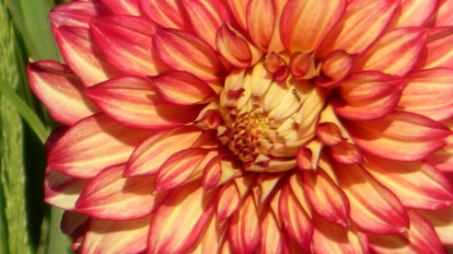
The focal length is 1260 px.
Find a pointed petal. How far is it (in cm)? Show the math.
Location: (139, 104)
Opposite edges: (87, 89), (192, 120)
Size in pixels = √((192 - 87)² + (120 - 89)²) = 109 px
Physical size ≈ 2.5 cm
Distance from the camera = focal length × physical size / size in pixels = 1260 × 2.5 / 109 = 28.9 cm
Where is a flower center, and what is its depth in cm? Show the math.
Location: (267, 117)
Opposite edges: (219, 138), (323, 94)
Size in pixels = √((323 - 219)² + (138 - 94)²) = 113 px
Physical size ≈ 2.6 cm
Distance from the camera = focal length × physical size / size in pixels = 1260 × 2.6 / 113 = 29.0 cm
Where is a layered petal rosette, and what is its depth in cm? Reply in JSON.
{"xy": [279, 100], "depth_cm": 28.8}
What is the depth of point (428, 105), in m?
0.272
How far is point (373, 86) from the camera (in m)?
0.272
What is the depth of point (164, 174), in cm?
28.0
